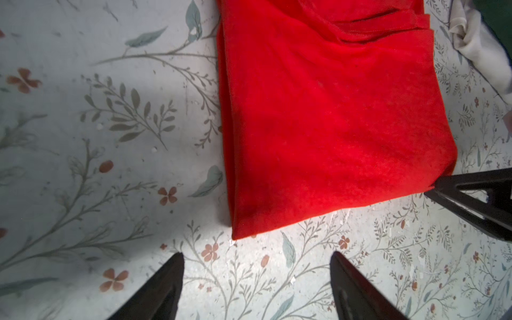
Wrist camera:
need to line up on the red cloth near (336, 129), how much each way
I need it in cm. Right by 7.3 cm and up by 3.9 cm.
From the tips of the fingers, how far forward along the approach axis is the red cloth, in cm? 9.0 cm.
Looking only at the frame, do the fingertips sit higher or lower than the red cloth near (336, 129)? Lower.
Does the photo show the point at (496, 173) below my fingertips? No.
